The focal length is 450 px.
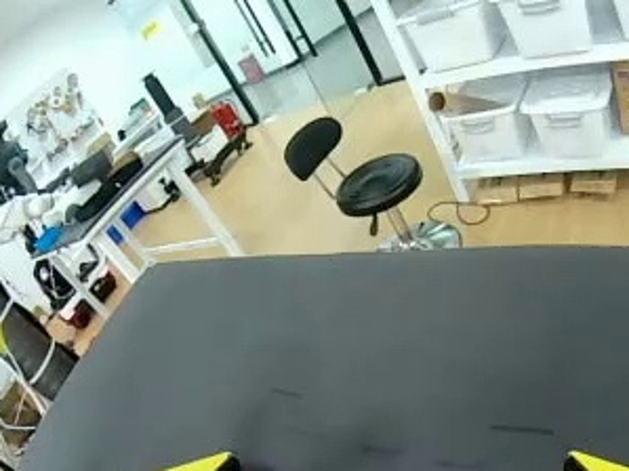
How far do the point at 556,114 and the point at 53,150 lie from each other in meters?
4.082

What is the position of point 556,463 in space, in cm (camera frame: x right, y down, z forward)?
(14.6, 14.1, 21.9)

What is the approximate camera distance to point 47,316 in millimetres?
3517

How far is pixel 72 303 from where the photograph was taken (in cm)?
314.1

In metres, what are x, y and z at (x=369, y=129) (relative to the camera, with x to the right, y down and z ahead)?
(0.347, -0.728, 2.967)

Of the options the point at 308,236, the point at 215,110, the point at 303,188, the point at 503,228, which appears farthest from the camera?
the point at 215,110

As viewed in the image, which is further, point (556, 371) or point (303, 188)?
point (303, 188)

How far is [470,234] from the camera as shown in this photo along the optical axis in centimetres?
159.7

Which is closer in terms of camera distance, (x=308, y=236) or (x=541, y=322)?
(x=541, y=322)

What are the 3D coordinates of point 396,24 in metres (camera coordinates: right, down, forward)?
(0.237, -0.725, 1.375)

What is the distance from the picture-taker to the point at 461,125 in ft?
5.007

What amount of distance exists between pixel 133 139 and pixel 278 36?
1561 mm

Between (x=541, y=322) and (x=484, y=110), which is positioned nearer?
(x=541, y=322)

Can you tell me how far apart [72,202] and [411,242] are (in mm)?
1513

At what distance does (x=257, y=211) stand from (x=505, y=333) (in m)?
2.579

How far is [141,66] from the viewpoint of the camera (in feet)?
14.900

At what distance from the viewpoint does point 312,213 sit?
2.403 metres

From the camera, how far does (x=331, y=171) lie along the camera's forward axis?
2.697m

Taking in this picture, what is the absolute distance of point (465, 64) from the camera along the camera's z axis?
132.9 centimetres

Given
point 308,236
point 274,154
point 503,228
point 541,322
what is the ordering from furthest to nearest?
point 274,154 → point 308,236 → point 503,228 → point 541,322

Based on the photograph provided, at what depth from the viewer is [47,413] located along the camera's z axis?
0.698 m

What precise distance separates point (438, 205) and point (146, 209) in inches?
128.91

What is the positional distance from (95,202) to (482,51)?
1.525m
